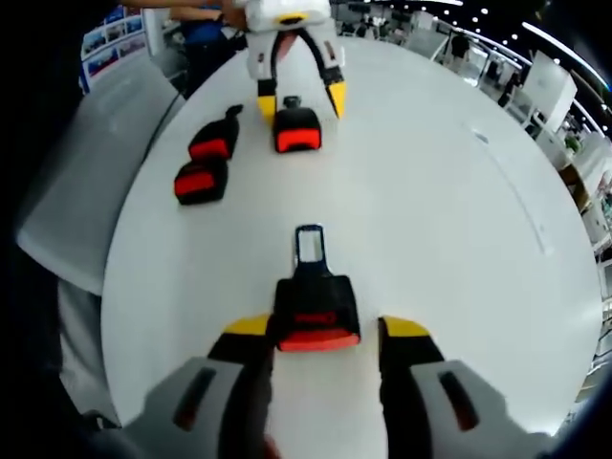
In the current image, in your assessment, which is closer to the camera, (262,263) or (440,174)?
(262,263)

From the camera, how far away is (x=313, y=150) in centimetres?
20.9

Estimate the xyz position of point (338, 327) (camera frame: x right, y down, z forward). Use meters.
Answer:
(0.014, 0.054, 0.104)

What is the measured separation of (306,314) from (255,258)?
6.2cm

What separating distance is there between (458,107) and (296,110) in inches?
17.25

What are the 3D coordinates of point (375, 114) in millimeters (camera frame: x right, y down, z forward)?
(94, -179, 260)

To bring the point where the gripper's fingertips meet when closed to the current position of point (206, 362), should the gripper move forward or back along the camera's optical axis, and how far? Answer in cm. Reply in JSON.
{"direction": "back", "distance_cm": 6.9}

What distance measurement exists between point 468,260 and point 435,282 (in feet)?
0.160

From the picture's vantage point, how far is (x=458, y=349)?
4.35 inches

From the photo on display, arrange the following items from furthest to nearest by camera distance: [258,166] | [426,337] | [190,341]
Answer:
[258,166], [190,341], [426,337]

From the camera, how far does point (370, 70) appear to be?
1.323ft

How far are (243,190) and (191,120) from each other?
0.741ft

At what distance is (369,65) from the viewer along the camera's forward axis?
0.436m

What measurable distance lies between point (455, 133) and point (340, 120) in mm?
214

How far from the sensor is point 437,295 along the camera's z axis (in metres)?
0.135

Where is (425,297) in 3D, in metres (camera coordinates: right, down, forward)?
(0.086, 0.051, 0.134)

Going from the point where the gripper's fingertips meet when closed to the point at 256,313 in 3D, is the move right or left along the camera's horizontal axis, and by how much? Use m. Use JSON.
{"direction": "left", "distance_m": 0.044}

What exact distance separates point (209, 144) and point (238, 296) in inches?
5.99

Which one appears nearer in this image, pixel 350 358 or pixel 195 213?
pixel 350 358

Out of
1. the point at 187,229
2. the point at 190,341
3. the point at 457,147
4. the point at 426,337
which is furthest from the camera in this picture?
the point at 457,147

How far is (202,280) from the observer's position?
13.9 cm

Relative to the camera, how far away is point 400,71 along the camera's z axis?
43.1 centimetres

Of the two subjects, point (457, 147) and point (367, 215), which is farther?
point (457, 147)

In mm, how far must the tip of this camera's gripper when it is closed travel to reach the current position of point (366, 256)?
62

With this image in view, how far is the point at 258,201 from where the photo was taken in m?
0.175

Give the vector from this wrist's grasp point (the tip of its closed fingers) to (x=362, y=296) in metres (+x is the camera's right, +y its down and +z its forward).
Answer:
(0.031, -0.015, 0.010)

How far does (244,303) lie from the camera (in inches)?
5.21
